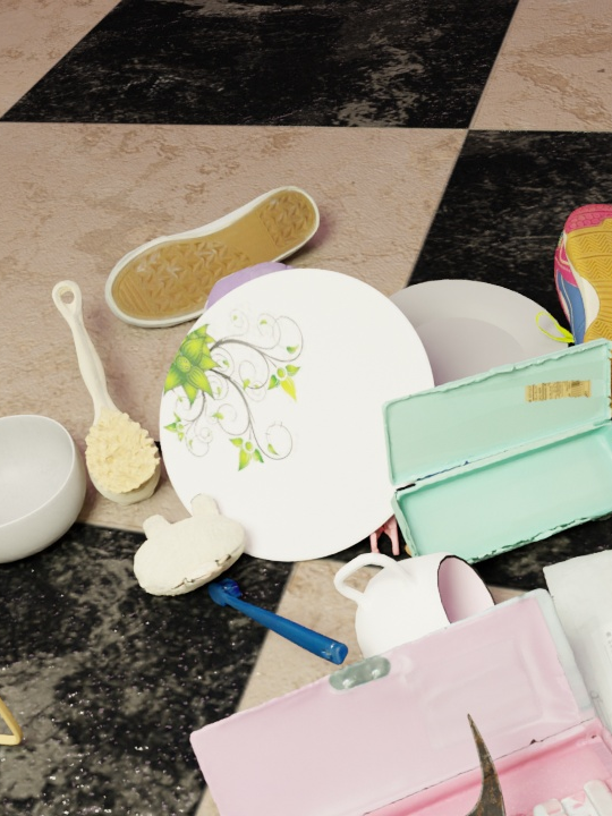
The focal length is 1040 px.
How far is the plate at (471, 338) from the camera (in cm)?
91.8
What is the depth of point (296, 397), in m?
0.804
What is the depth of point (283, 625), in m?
0.685
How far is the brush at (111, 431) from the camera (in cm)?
90.7
